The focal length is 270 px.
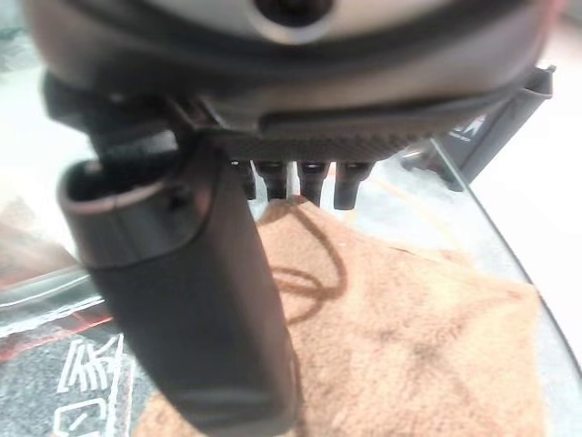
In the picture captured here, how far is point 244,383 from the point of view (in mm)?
70

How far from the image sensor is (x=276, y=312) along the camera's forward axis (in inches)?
3.18

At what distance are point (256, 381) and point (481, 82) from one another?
83mm

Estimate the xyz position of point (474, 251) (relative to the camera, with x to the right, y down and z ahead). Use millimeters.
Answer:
(156, 22, 233)

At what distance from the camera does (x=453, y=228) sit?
0.250 meters

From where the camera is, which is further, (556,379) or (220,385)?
(556,379)

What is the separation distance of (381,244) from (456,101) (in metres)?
0.178

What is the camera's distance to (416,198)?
10.62 inches

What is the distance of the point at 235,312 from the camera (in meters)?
0.061

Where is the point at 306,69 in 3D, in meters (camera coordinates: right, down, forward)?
(0.003, -0.026, 0.046)

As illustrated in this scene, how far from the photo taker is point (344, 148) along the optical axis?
75 mm

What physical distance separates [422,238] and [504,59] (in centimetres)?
20.7

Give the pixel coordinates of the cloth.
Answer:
(408, 337)

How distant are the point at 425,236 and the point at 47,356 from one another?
0.277m

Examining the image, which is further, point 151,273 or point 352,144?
point 352,144

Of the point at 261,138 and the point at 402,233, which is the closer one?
the point at 261,138

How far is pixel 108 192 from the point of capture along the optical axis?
48mm

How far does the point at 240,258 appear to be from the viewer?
0.061 meters
